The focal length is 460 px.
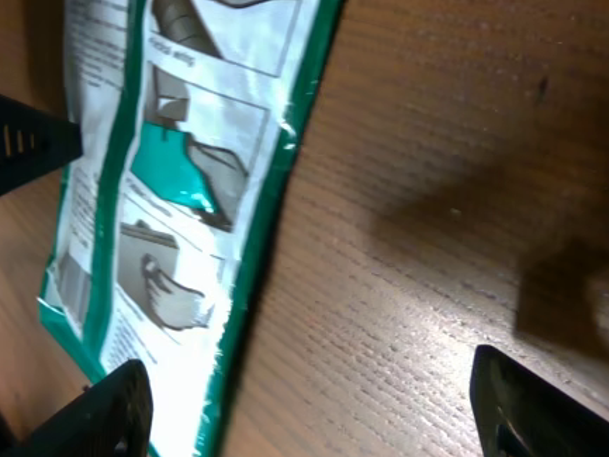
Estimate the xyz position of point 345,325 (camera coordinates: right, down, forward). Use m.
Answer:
(0.012, 0.029, 0.135)

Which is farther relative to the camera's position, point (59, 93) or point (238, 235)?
point (59, 93)

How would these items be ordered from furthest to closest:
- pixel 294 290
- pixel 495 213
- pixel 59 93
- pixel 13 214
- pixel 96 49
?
pixel 13 214 > pixel 59 93 > pixel 96 49 > pixel 294 290 > pixel 495 213

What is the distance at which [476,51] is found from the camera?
0.327ft

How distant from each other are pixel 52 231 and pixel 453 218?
22.0 cm

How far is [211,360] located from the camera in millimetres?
172

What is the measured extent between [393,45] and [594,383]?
0.088 meters

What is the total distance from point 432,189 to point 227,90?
7.4 cm

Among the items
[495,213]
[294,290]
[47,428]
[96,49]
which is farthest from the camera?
[96,49]

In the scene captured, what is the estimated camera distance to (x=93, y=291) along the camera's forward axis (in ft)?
0.721

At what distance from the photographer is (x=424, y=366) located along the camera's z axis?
0.397ft

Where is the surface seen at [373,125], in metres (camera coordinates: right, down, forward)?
(0.018, -0.026, 0.118)

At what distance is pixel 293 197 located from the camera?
0.139 metres

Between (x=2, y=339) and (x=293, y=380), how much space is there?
0.931ft

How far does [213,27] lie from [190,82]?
2.0 centimetres

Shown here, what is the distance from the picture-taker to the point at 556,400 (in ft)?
0.231

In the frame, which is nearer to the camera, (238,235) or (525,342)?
(525,342)

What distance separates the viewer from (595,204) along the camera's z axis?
0.091 m

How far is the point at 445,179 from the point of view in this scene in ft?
0.357

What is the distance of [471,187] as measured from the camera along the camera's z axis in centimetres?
10.6

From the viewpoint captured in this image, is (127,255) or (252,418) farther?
(127,255)

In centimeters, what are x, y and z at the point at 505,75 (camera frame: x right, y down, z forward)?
(4.3, -3.3, 9.7)

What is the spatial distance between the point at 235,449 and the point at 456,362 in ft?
0.346
